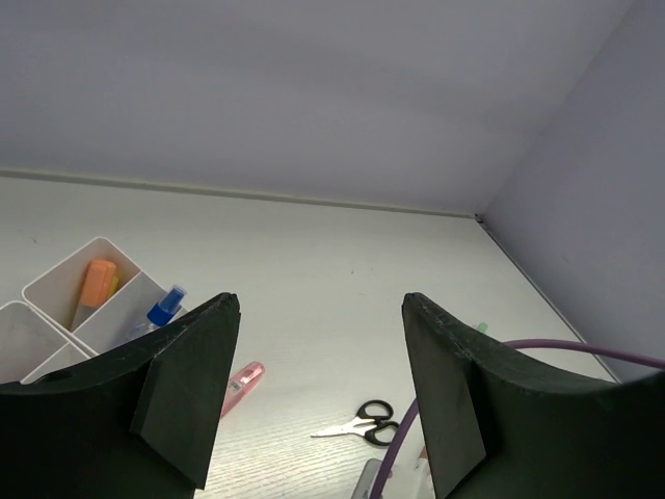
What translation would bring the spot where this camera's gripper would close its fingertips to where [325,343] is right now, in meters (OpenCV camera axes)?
(-0.008, 0.107, 0.420)

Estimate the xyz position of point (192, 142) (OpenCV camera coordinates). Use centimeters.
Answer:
(-24.2, -19.1, 68.8)

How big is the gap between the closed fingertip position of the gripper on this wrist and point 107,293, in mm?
325

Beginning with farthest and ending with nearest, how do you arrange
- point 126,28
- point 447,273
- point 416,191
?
1. point 416,191
2. point 447,273
3. point 126,28

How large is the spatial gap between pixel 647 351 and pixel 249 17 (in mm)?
901

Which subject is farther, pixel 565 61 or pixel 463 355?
pixel 565 61

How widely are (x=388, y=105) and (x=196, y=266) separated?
1.509 ft

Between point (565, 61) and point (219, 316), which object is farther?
point (565, 61)

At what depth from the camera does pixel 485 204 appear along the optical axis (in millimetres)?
1076

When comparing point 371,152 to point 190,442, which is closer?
point 190,442

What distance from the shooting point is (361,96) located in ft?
2.412

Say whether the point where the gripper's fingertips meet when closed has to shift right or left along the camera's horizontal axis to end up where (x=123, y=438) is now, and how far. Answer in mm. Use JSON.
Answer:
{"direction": "left", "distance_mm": 31}

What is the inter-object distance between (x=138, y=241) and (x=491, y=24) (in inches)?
27.63

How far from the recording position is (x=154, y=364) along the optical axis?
8.3cm

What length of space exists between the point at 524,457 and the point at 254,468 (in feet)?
1.374

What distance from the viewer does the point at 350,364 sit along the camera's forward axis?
55.9cm

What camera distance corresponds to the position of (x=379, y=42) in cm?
67.6

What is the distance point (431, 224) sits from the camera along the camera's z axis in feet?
3.058

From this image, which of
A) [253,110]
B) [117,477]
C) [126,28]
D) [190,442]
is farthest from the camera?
[253,110]

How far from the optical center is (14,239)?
50.9 cm

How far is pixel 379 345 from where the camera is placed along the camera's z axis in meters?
0.602

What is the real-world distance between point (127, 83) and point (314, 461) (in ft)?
1.884

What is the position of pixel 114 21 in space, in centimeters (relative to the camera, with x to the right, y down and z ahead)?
(-29.3, -31.1, 53.5)

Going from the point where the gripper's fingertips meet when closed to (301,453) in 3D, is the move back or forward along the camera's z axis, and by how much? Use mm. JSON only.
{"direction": "forward", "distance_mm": 296}

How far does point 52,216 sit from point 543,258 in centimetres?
96.2

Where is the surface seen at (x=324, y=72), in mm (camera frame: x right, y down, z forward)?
(-18, -308, 682)

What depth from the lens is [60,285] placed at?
361 millimetres
